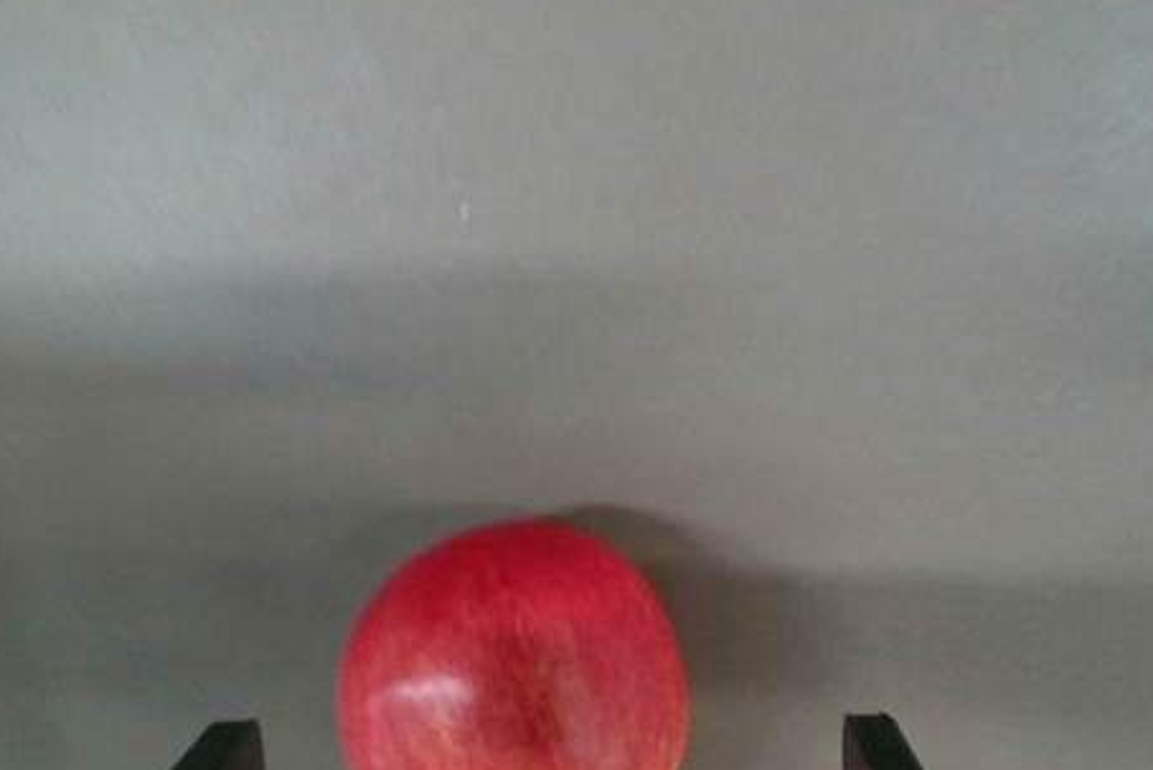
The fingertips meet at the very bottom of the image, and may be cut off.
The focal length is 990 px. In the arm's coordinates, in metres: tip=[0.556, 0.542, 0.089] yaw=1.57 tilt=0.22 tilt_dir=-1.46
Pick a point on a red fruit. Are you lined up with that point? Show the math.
Red fruit: at (514, 702)
Going straight down, the gripper lands at: (594, 668)
Gap right in the picture ≈ -0.013 m
Gap up in the picture ≈ -0.005 m
Picture right, in the arm's axes = (cos(yaw), sin(yaw)) = (cos(1.57), sin(1.57)) = (0.001, 1.000)
Picture up, in the arm's axes = (-sin(yaw), cos(yaw)) = (-1.000, 0.001)
Move = gap right × picture right + gap up × picture up = -0.013 × (0.001, 1.000) + (-0.005) × (-1.000, 0.001) = (0.005, -0.013) m
New position = tip + move = (0.556, 0.542) + (0.005, -0.013) = (0.561, 0.529) m
Length of the move = √(0.005² + (-0.013)²) = 0.014 m
Lined up (within 0.02 m)? 0.014 < 0.02, so yes
